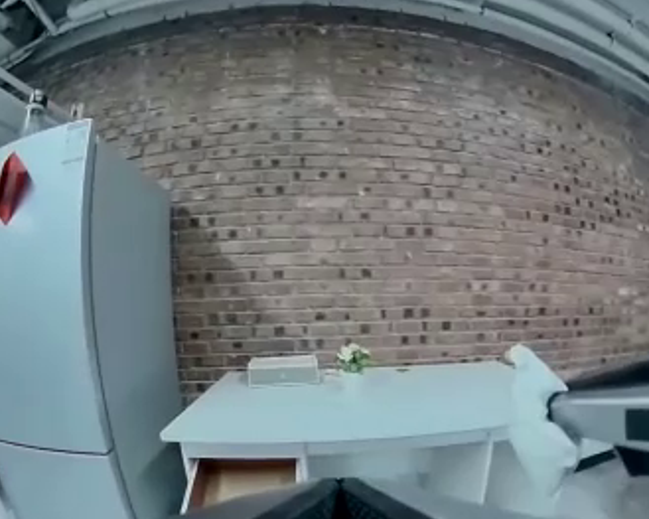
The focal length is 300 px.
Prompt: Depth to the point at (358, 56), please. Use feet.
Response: 4.3 feet

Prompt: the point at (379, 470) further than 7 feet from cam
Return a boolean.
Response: false

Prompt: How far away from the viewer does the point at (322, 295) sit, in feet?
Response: 3.9 feet

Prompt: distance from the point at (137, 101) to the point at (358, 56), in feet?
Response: 3.4 feet

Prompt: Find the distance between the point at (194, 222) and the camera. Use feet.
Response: 4.0 feet

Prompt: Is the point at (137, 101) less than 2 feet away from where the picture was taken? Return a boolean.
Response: false

